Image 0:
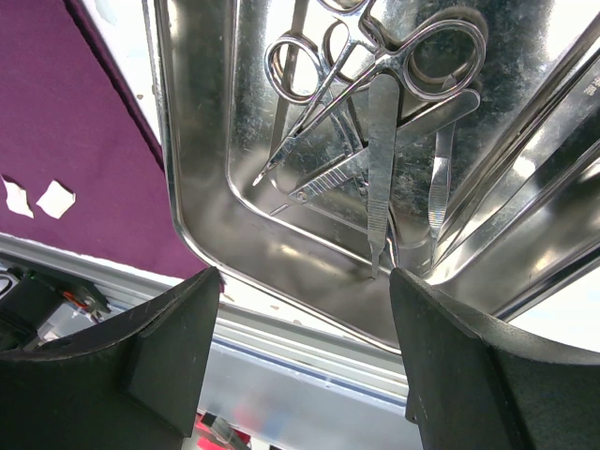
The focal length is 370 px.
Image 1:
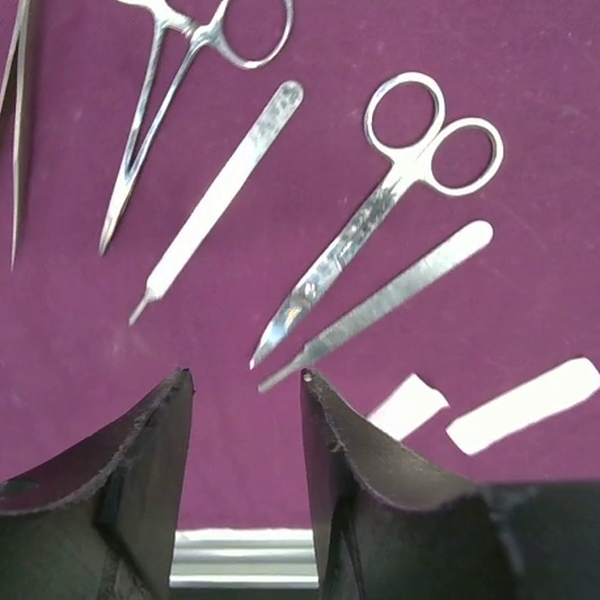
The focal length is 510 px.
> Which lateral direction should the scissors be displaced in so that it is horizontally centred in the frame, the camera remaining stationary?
right
